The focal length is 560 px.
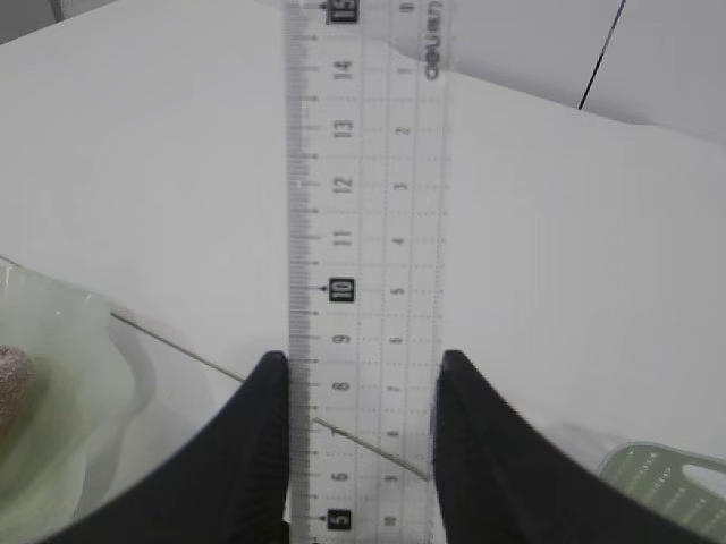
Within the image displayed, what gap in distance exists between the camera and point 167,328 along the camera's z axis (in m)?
0.428

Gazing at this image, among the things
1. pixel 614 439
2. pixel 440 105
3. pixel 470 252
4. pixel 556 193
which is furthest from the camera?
pixel 556 193

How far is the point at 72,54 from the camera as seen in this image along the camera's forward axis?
740mm

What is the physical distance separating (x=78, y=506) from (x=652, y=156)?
0.669 m

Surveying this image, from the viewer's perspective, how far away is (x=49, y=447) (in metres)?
0.350

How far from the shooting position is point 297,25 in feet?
0.340

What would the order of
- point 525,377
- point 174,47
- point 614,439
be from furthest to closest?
1. point 174,47
2. point 525,377
3. point 614,439

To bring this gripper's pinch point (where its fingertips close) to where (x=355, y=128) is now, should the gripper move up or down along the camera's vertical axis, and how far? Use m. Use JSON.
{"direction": "up", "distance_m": 0.049}

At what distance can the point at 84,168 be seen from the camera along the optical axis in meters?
0.563

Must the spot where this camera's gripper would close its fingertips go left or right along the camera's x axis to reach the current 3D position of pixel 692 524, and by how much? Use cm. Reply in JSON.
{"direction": "right", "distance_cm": 17.7}

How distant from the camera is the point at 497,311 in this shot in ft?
1.548

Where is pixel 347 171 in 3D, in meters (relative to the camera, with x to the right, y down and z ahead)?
(-0.003, -0.015, 0.107)

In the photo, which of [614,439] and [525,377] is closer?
[614,439]

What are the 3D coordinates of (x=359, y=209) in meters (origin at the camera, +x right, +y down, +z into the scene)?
(-0.001, -0.008, 0.108)

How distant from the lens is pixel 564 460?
7.8 centimetres

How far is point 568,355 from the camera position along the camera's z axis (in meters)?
0.444

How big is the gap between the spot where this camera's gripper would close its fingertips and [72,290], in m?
0.323

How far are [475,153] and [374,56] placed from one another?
1.852 ft

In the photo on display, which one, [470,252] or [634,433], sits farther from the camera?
[470,252]

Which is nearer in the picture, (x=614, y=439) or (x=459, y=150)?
(x=614, y=439)

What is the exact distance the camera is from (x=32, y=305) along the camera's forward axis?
1.260 ft

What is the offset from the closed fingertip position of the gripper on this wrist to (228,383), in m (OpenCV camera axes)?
(-0.096, 0.070, 0.276)

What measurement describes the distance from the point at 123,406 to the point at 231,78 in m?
0.512

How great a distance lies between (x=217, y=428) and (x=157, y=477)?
1.3 centimetres

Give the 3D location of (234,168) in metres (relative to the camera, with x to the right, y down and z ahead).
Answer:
(-0.137, -0.086, 0.586)

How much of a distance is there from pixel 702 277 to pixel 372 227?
1.698 feet

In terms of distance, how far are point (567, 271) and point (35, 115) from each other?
0.591 metres
